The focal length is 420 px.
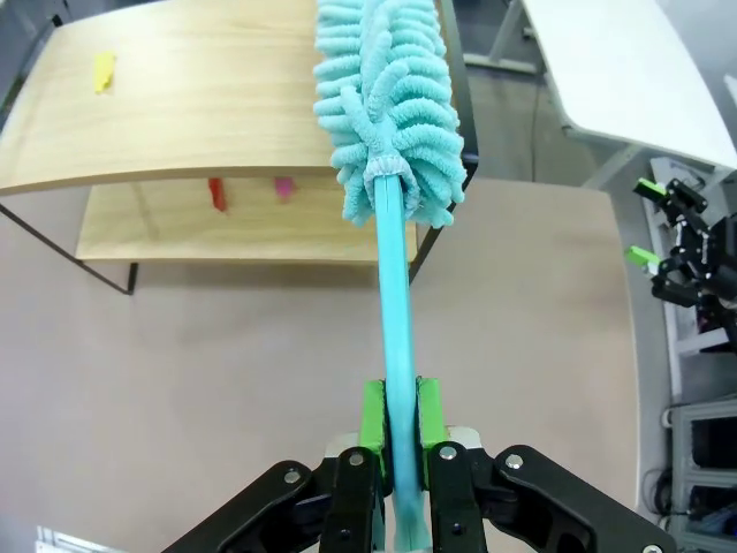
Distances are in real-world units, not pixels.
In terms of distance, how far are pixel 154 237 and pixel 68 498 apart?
1.462 feet

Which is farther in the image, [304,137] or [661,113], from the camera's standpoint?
[661,113]

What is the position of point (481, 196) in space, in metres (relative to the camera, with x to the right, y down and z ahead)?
(0.177, -0.142, 0.652)

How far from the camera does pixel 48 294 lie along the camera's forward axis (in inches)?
21.32

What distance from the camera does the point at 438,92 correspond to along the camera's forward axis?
136mm

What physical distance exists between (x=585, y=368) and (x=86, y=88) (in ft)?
2.37

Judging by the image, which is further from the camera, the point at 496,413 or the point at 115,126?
the point at 496,413

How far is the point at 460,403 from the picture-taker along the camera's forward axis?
560 mm

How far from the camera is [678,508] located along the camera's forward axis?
1259 millimetres

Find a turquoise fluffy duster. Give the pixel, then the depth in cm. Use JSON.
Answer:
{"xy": [389, 105], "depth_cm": 13.5}

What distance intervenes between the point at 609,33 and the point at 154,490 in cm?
139.7

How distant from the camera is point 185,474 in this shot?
497 mm

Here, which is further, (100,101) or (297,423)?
(297,423)

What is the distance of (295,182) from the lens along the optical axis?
45.0 cm

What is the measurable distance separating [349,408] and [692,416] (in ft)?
5.33

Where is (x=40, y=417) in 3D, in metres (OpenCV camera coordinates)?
(-0.525, 0.211, 0.487)

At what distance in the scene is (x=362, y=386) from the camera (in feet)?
1.82

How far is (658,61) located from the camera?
85.2 centimetres
